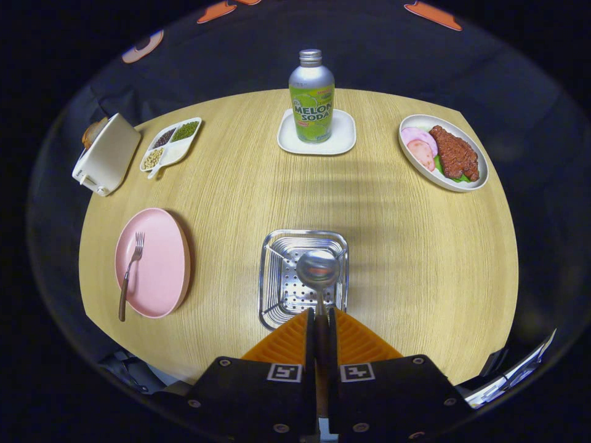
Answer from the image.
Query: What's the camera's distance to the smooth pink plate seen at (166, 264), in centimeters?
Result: 27.7
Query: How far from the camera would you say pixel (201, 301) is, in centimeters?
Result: 25.8
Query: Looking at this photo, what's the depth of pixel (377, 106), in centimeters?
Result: 35.0
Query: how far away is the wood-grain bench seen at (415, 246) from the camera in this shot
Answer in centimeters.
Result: 24.0
